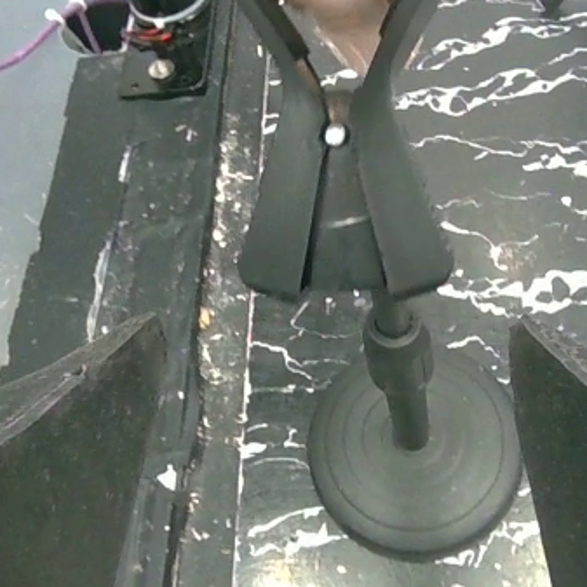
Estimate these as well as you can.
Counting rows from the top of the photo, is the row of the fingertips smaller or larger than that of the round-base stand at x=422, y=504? smaller
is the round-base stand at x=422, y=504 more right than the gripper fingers yes
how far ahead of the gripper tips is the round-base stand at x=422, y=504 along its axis 0.036 metres
